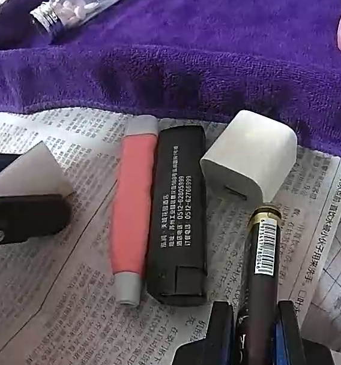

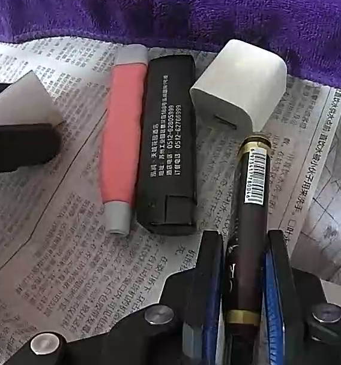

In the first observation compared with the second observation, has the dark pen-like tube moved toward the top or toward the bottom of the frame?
toward the bottom

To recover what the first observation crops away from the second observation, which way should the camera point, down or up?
down

